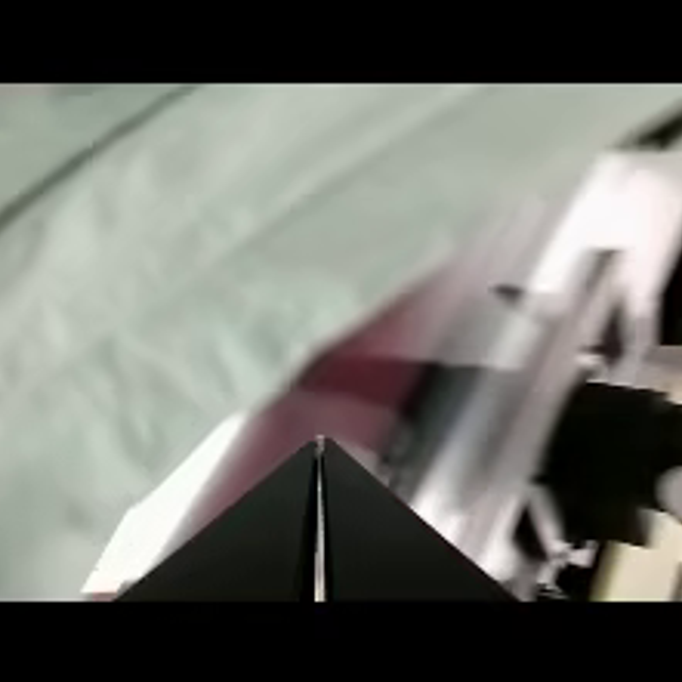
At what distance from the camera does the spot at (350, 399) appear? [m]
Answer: 0.412 meters
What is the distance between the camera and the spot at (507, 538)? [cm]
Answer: 56.1 centimeters
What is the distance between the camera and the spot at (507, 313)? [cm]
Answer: 53.3 centimeters
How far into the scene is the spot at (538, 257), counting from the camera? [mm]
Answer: 558 millimeters
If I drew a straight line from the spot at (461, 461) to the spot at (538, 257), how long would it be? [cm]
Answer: 16.5 centimeters
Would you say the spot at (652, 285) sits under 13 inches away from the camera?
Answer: Nope
